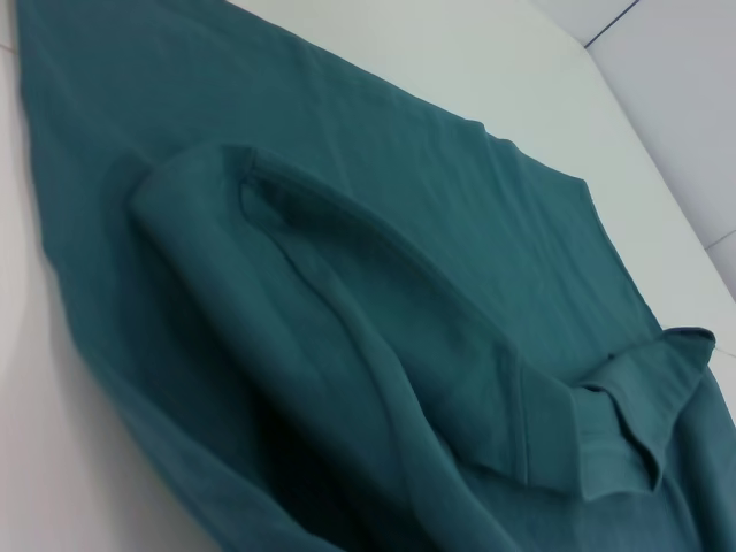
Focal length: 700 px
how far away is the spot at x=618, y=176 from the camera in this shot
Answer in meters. 0.794
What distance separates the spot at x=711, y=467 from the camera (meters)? 0.443
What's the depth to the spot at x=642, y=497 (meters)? 0.388
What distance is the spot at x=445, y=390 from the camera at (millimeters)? 314
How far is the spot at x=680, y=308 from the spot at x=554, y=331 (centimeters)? 29.4
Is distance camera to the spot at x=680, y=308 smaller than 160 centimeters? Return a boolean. True
